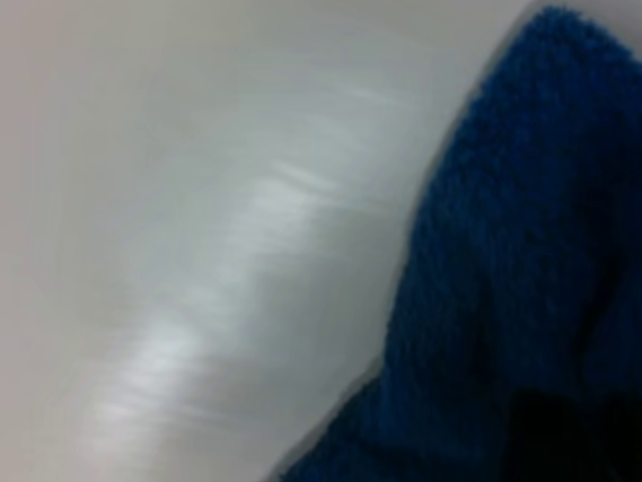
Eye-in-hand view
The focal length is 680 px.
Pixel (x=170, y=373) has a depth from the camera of 12.9 centimeters.
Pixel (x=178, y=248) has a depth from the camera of 12.2 centimeters.
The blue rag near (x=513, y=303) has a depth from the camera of 12.5 centimeters.
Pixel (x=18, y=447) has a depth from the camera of 13.5 centimeters.
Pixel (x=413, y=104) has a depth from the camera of 11.5 centimeters.
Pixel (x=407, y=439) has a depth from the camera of 12.9 centimeters.
